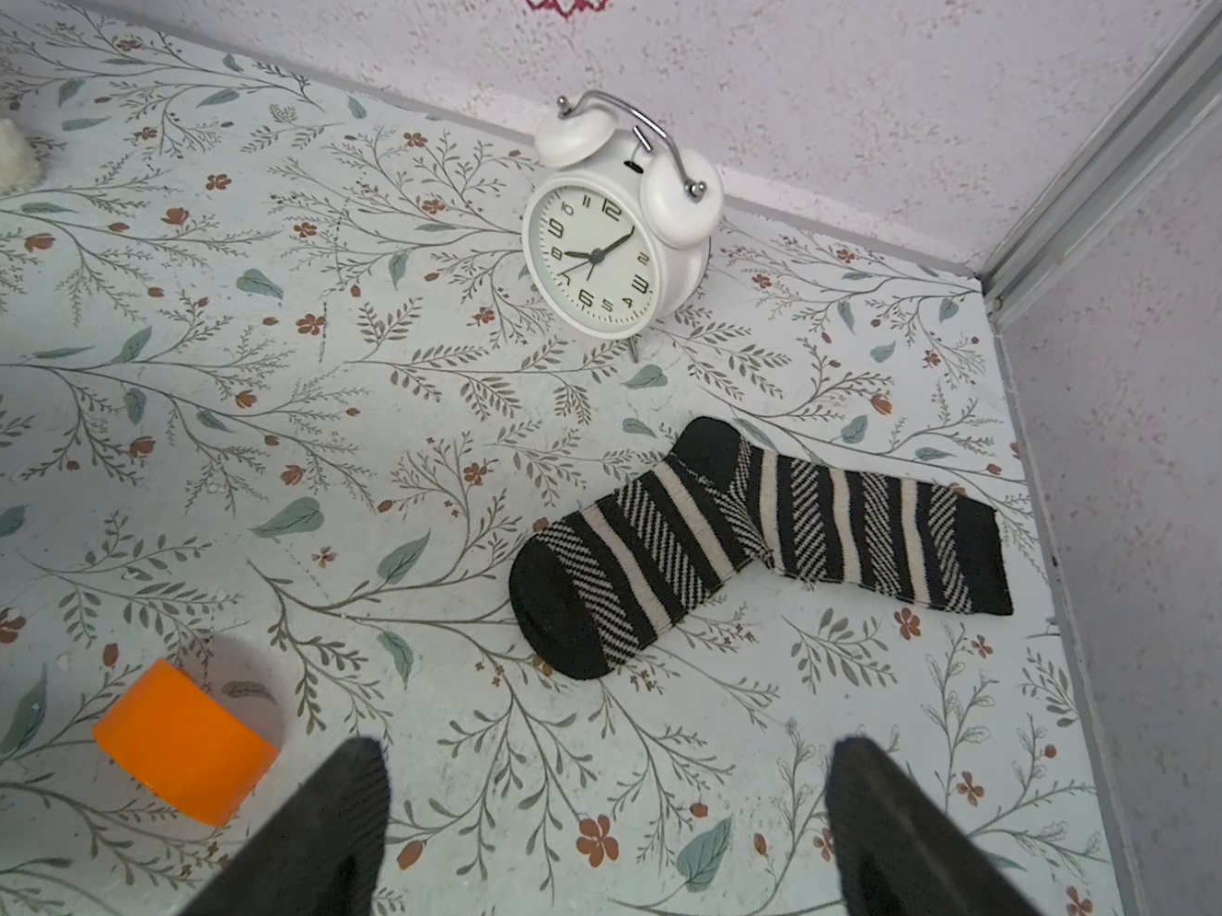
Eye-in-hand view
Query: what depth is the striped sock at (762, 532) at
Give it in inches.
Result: 14.5 inches
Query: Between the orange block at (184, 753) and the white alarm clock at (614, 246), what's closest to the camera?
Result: the orange block
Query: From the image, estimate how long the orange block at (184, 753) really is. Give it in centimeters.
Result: 6.1 centimeters
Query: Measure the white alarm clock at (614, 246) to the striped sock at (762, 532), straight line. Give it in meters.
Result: 0.183 meters
